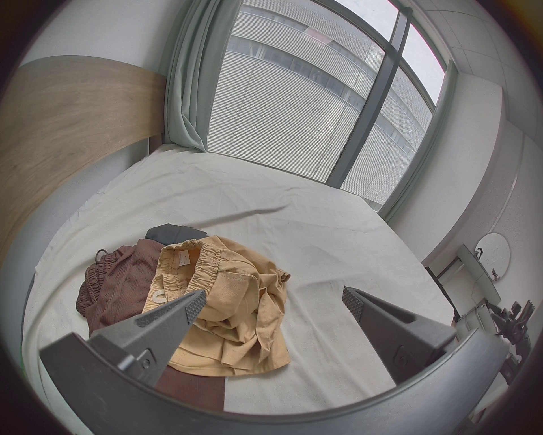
**Question:** Please report the distance between the lens and the spot at pixel (353, 158). I need it in millimetres. Answer in JSON.
**Answer:** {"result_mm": 1273}

**Question:** Please report the distance between the lens and the spot at pixel (306, 299). I need it in millimetres. Answer in JSON.
**Answer:** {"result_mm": 351}

**Question:** Please report the distance between the lens and the spot at pixel (300, 302). I need it in millimetres. Answer in JSON.
**Answer:** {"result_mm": 337}

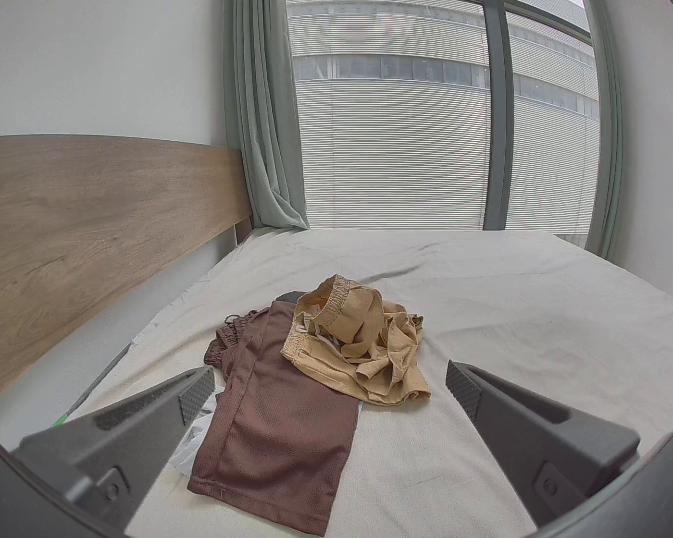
**Question:** Please report the distance between the lens and the spot at pixel (304, 103). I need it in millimetres. Answer in JSON.
**Answer:** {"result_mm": 1273}

**Question:** Please report the distance between the lens and the spot at pixel (469, 135). I need it in millimetres. Answer in JSON.
**Answer:** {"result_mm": 1383}

**Question:** Please report the distance between the lens and the spot at pixel (284, 181). I need it in millimetres. Answer in JSON.
**Answer:** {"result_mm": 1317}

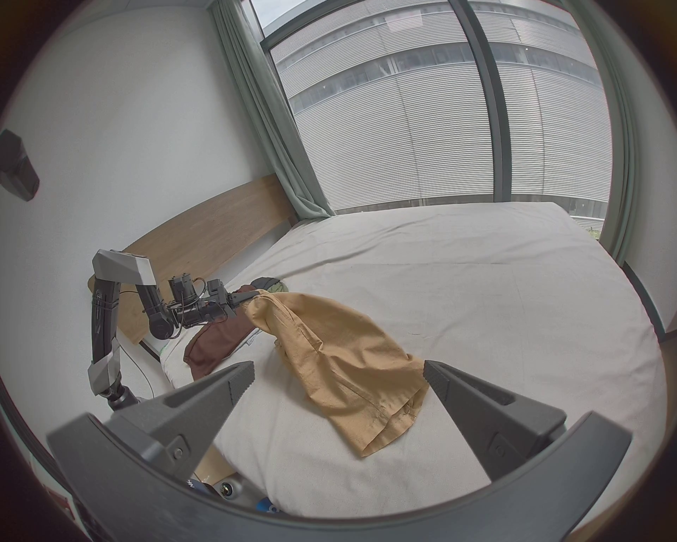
**Question:** Please report the distance between the lens and the spot at pixel (407, 423). I need it in millimetres. Answer in JSON.
**Answer:** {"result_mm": 260}

**Question:** Please report the distance between the lens and the spot at pixel (238, 232). I need it in millimetres. Answer in JSON.
**Answer:** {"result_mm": 1127}

**Question:** Please report the distance between the lens and the spot at pixel (304, 374). I need it in millimetres. Answer in JSON.
**Answer:** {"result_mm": 356}

